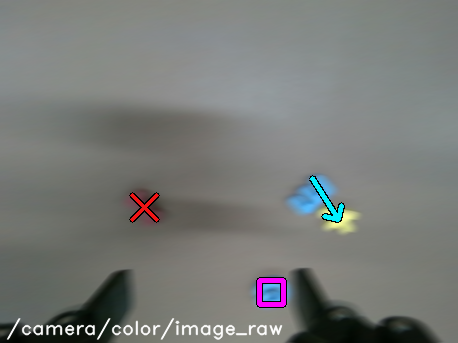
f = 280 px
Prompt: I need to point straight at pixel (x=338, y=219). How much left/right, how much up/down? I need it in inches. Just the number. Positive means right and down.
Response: (4.3, -0.3)

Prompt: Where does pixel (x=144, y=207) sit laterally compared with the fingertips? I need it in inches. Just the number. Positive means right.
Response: -2.5

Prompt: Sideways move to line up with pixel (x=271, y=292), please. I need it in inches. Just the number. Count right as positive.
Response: 2.0

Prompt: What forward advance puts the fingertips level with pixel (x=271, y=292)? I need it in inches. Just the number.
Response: 3.7

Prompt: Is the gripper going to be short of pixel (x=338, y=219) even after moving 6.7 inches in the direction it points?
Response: No

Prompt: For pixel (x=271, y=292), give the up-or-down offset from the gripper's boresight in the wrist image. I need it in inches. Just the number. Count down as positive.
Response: 2.7

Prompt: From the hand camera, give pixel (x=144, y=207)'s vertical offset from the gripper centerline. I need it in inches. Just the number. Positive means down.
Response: -0.8

